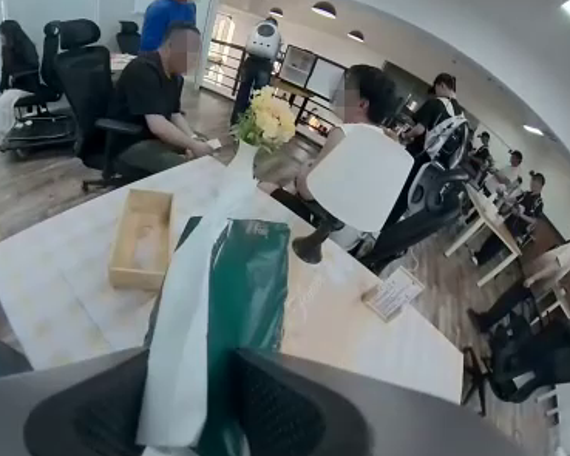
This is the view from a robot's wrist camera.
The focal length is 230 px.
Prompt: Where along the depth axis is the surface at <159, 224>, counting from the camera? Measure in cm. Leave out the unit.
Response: 52.5

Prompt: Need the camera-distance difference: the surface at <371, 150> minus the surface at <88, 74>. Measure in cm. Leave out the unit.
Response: -38.2

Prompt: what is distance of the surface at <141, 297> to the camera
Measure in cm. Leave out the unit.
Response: 38.5

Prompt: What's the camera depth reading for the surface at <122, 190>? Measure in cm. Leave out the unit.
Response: 54.7

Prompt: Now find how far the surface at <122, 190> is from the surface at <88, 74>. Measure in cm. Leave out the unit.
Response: 104.5

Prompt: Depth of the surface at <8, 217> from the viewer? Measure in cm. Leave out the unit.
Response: 84.7

